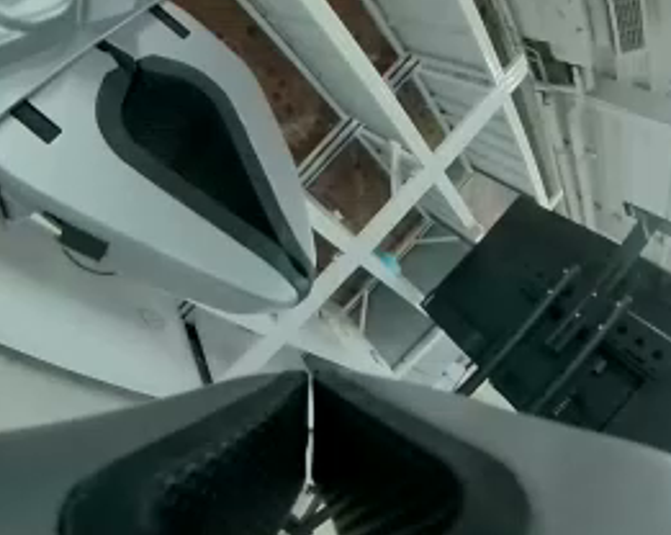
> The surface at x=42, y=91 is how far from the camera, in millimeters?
Around 77 millimeters.
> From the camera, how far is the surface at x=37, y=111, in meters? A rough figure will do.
0.08 meters or so.
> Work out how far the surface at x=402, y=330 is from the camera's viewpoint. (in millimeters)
The depth is 2366 millimeters.
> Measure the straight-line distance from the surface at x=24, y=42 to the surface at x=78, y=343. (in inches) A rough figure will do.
About 54 inches, straight-line.
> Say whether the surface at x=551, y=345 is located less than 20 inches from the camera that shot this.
No
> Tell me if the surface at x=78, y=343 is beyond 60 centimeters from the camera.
Yes
